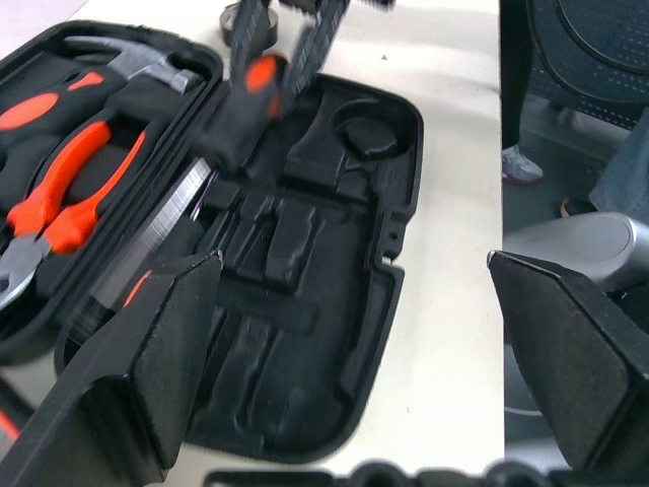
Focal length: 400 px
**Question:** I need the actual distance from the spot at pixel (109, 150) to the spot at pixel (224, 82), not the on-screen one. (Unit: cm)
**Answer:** The distance is about 8.8 cm.

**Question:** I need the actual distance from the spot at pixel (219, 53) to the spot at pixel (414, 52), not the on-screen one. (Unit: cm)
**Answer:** The distance is about 16.8 cm.

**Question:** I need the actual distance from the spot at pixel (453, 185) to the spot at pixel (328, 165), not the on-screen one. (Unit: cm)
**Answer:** The distance is about 9.1 cm.

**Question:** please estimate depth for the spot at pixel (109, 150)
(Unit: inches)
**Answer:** It's about 9.7 in away.

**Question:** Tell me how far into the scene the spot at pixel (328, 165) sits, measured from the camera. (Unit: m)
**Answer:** About 0.252 m from the camera.

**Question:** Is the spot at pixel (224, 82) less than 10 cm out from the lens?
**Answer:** no

